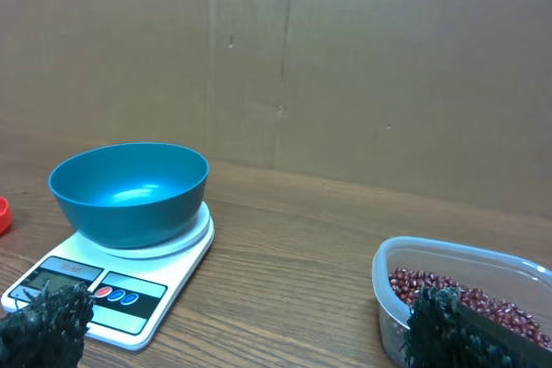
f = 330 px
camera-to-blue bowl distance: 44.4 centimeters
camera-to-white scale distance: 32.9 centimeters
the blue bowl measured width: 13.7 centimeters
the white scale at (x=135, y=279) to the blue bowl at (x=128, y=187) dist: 15.4 centimeters
